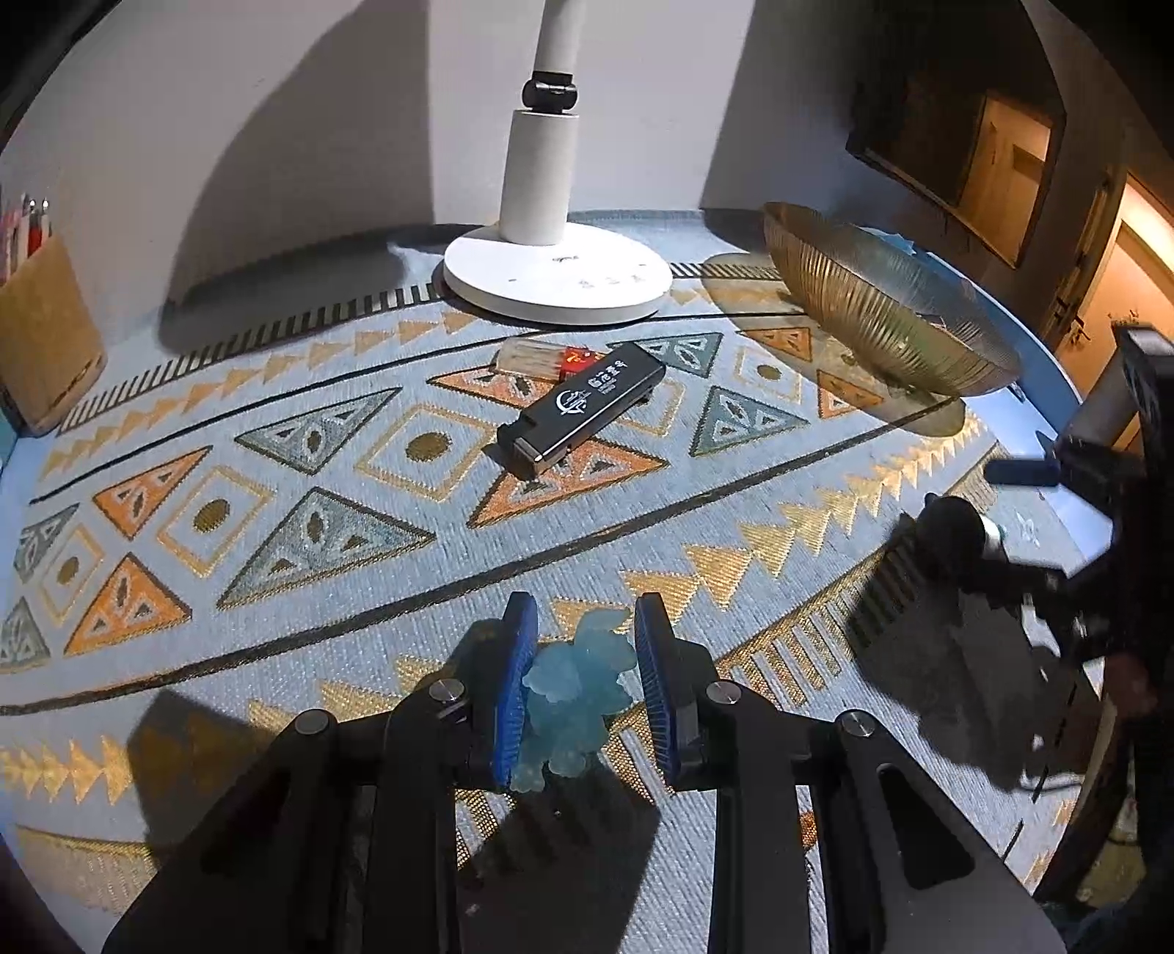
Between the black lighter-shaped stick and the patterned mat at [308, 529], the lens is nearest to the patterned mat.
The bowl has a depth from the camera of twenty-three centimetres.
